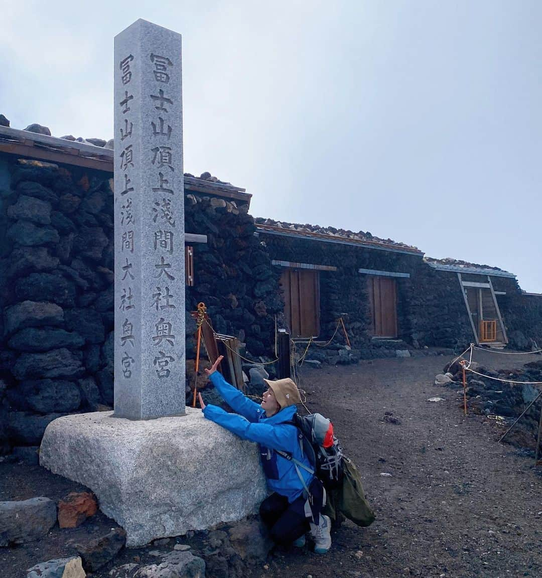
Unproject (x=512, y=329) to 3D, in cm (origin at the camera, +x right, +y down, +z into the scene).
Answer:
(776, 130, 1714)

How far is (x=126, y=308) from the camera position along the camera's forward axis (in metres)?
3.90

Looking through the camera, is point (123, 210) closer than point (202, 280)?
Yes

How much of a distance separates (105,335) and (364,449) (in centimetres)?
317

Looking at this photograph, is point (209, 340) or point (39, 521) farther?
point (209, 340)

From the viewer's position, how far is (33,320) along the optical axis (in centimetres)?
530

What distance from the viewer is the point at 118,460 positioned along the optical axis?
9.87ft

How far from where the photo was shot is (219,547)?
314 cm

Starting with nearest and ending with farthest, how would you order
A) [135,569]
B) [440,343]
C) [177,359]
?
[135,569]
[177,359]
[440,343]

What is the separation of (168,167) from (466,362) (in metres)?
7.25

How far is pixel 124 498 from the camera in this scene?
2.99 metres

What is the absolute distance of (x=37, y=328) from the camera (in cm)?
536

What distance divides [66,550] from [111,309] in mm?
3314

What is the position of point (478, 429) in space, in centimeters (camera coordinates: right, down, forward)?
(269, 183, 694)

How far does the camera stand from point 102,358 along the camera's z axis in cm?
571

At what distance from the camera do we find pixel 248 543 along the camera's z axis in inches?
131

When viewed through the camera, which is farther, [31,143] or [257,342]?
[257,342]

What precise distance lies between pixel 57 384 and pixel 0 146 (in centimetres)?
247

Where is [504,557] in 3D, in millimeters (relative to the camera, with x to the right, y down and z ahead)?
(1574, 1812, 3605)

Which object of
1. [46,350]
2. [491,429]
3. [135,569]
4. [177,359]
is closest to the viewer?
[135,569]

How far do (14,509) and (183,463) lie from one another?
971 mm

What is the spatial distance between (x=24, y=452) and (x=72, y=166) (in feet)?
9.90

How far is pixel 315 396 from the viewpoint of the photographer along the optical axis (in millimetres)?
8219
